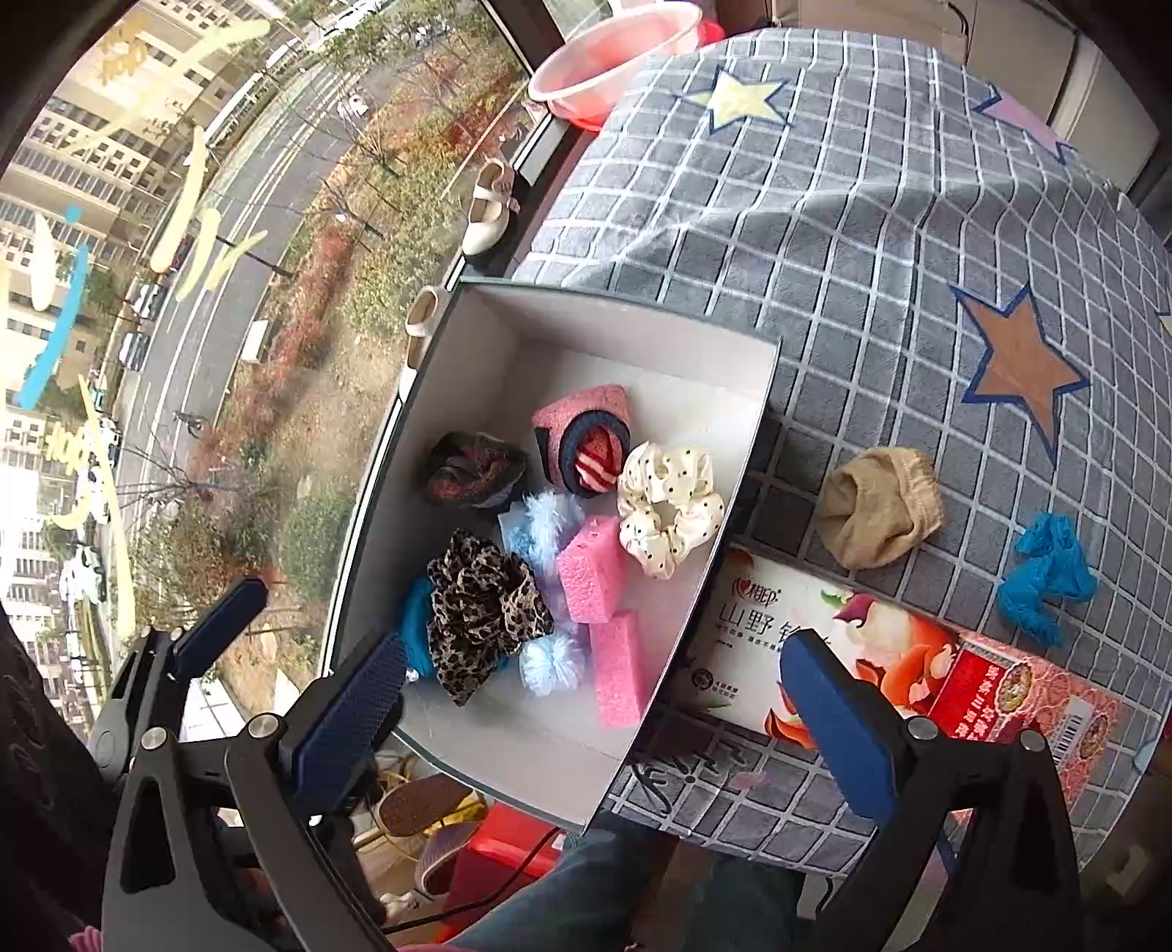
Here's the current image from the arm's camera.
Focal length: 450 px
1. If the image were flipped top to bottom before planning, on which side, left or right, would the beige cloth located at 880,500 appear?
Right.
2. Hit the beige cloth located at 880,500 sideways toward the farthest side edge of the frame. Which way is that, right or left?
Left.
